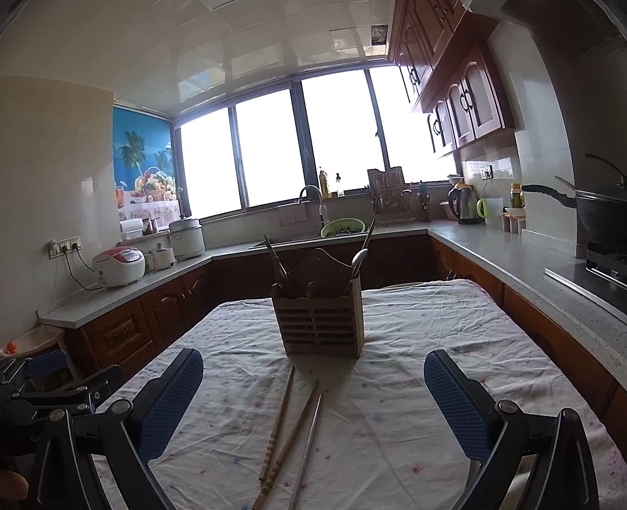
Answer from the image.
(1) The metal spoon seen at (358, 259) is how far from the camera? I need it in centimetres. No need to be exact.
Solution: Maybe 43 centimetres.
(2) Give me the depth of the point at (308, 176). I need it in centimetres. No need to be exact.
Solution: The camera is 227 centimetres from the point at (308, 176).
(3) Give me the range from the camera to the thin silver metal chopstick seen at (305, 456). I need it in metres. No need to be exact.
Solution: Maybe 0.24 metres.
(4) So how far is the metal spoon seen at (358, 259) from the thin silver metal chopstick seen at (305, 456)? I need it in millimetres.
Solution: Somewhere around 304 millimetres.
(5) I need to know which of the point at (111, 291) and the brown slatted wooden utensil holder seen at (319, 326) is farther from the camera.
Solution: The point at (111, 291), by depth.
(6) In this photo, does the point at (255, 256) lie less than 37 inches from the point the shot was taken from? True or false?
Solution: False.
